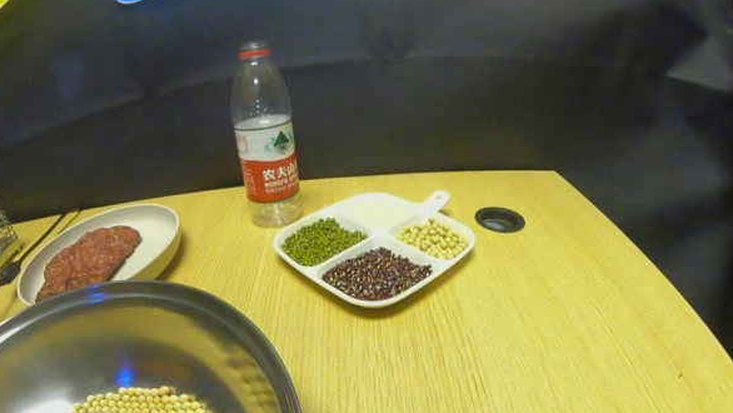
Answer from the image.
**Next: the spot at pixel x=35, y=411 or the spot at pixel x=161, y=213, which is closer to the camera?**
spot at pixel x=35, y=411

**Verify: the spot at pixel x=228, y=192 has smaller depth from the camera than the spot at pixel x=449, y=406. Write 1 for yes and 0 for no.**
0

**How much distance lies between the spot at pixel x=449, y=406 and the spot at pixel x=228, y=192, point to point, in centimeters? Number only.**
44.1

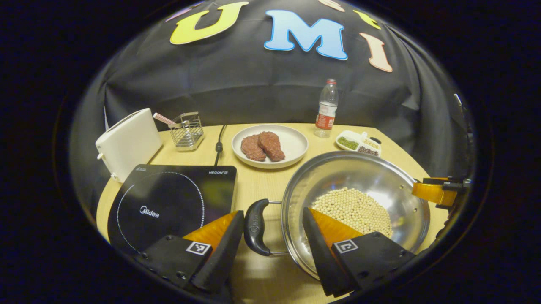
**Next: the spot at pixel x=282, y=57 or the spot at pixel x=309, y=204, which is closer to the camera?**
spot at pixel x=309, y=204

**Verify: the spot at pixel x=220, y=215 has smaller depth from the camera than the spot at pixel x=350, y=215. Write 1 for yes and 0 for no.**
1

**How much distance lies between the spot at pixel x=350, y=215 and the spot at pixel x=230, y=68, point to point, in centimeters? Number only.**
61.2

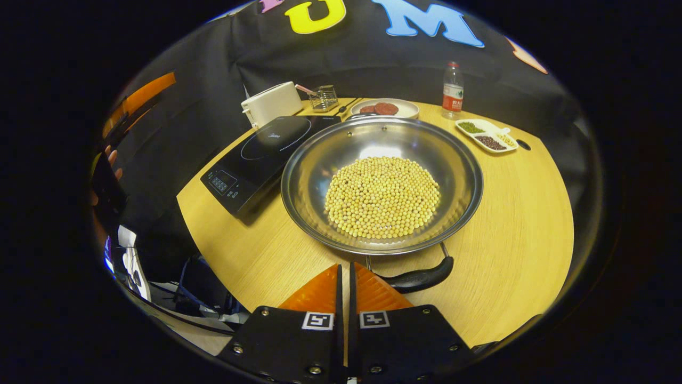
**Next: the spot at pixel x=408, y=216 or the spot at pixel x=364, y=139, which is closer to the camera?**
spot at pixel x=408, y=216

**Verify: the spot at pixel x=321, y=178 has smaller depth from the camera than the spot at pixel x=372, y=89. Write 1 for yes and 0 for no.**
1

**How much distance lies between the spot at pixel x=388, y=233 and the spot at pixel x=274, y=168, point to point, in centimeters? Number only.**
23.1

